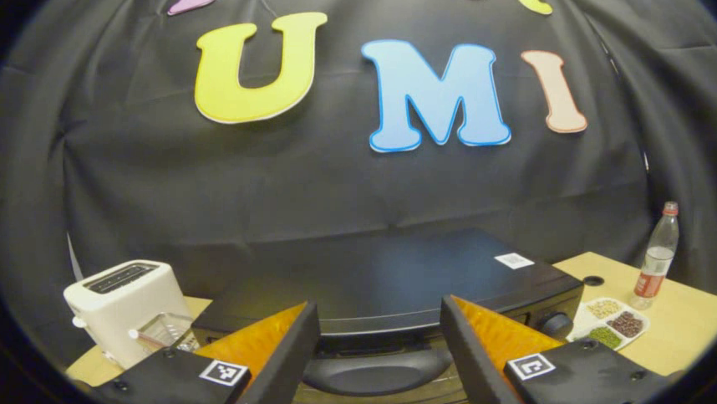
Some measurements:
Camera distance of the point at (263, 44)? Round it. Approximately 0.54 meters.
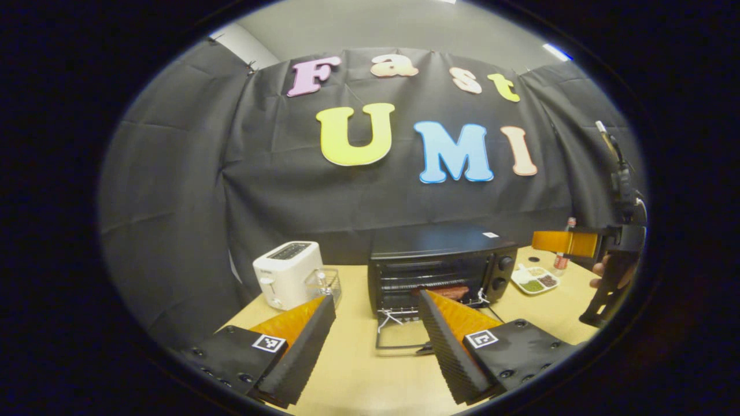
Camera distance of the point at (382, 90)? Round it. Approximately 0.74 meters.
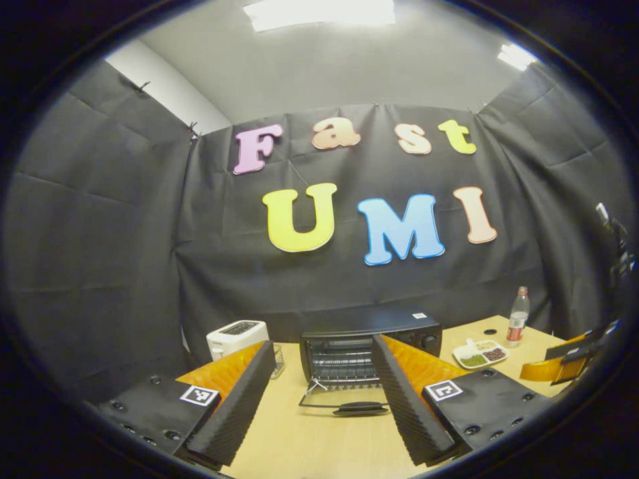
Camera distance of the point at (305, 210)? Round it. Approximately 0.99 meters.
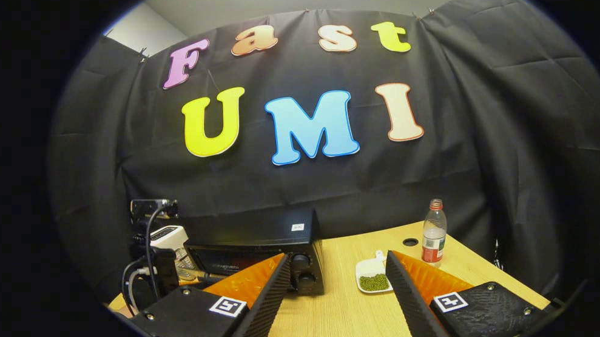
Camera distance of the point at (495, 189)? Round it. Approximately 0.49 meters.
